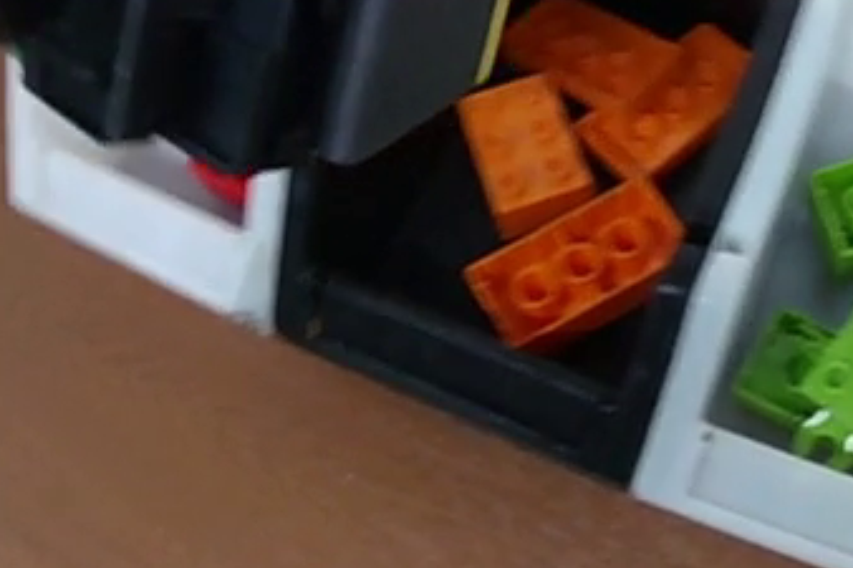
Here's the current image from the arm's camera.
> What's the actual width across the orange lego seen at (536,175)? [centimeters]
I'd say 3.4 centimeters.
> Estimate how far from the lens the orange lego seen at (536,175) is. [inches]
That's 13.6 inches.
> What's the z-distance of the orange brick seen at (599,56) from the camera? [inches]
I'd say 14.4 inches.
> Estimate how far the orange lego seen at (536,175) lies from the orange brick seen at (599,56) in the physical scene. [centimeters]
approx 5.1 centimeters
